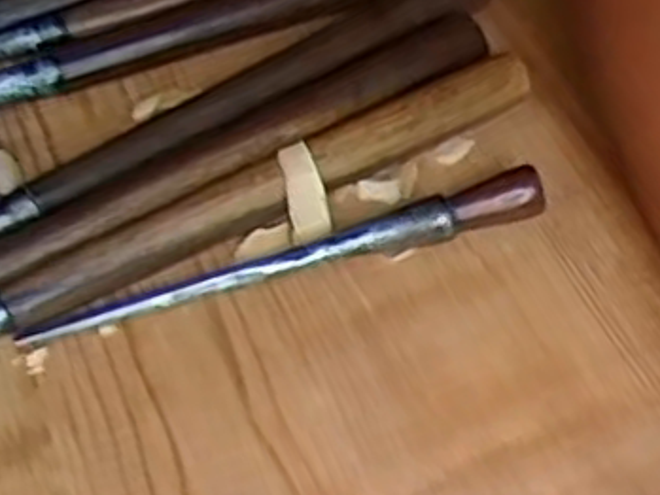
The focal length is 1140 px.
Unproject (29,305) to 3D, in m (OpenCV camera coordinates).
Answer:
(-0.080, 0.015, 0.300)

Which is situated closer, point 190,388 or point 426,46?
point 190,388

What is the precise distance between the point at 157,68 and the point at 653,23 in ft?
0.515

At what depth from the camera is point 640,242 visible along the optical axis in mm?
310

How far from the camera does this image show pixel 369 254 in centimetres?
31.1

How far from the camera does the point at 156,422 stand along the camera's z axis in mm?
289

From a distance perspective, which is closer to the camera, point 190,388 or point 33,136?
point 190,388

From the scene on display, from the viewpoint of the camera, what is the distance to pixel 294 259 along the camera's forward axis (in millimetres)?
308

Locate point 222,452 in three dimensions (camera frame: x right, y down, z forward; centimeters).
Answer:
(-2.7, 5.1, 28.2)

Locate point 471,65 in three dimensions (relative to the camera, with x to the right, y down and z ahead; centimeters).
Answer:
(4.2, -5.4, 33.9)

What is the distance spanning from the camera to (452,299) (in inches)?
11.99

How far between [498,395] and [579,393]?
0.065 feet

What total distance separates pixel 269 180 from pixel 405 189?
4.1 cm

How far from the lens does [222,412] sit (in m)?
0.290

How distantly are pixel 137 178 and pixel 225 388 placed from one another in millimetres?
69

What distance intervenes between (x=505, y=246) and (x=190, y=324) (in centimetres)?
8.9

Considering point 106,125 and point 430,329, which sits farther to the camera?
point 106,125

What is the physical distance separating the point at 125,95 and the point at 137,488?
140 mm

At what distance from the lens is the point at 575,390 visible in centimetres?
28.4

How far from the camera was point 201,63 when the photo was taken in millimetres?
366

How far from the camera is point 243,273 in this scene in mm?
306
